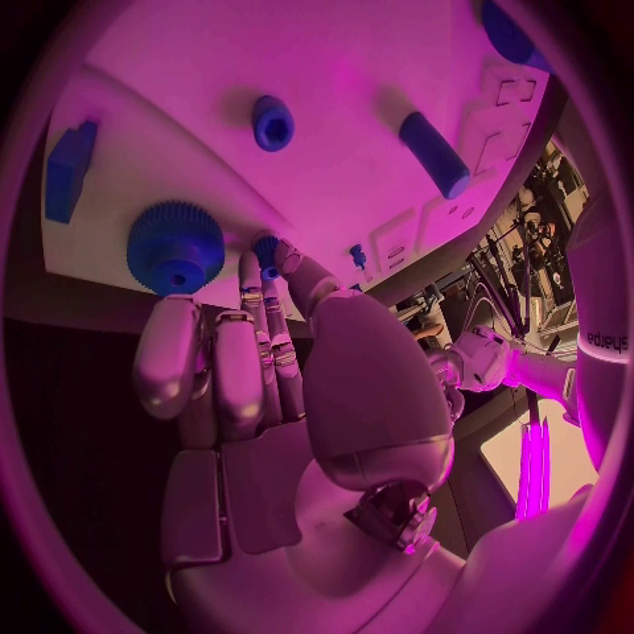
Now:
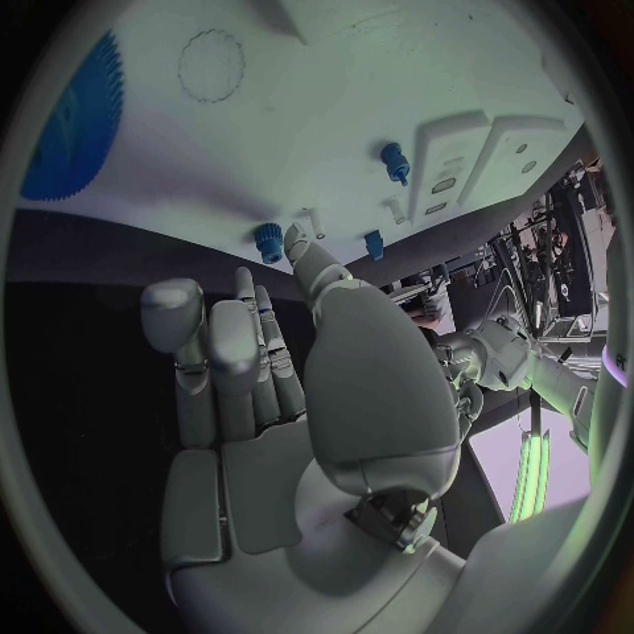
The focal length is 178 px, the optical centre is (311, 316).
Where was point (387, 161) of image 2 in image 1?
[354, 255]
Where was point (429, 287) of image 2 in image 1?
[424, 307]
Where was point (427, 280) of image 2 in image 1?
[421, 301]
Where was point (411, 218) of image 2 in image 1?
[380, 272]
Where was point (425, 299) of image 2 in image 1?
[422, 318]
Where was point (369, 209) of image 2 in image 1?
[347, 277]
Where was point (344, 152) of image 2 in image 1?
[327, 260]
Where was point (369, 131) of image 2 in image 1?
[339, 248]
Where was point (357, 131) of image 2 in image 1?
[333, 250]
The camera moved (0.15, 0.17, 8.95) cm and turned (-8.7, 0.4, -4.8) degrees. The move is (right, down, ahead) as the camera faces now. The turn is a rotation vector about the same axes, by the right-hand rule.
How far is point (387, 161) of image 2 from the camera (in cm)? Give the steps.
Match in image 1: (354, 255)
Lens distortion: too large to triangulate
Estimated depth ≈ 8.9 cm
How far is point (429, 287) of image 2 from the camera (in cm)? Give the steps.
Match in image 1: (424, 307)
Lens distortion: too large to triangulate
Estimated depth ≈ 142.5 cm
